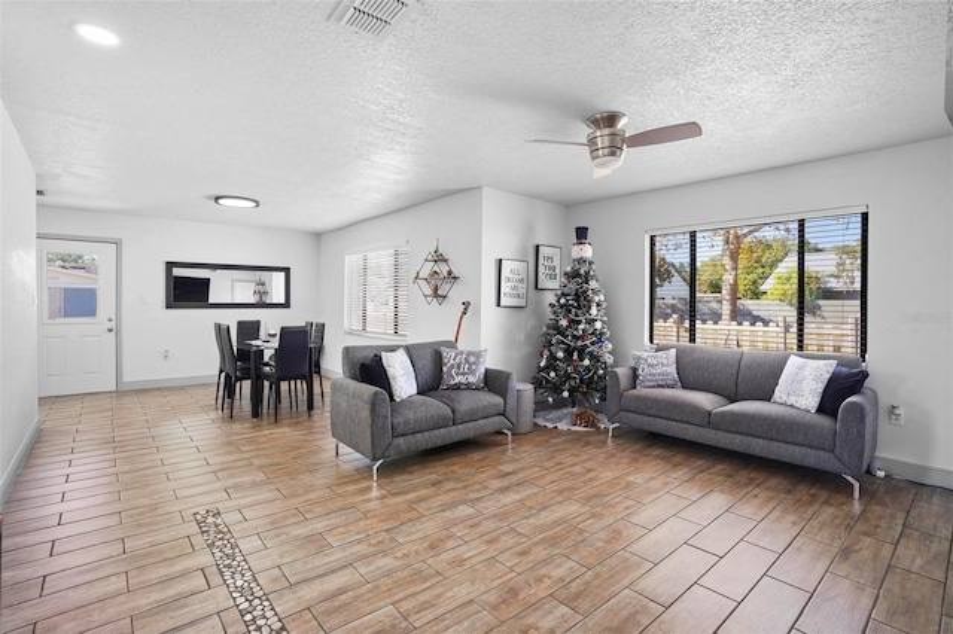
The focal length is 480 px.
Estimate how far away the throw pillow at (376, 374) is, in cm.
392.0
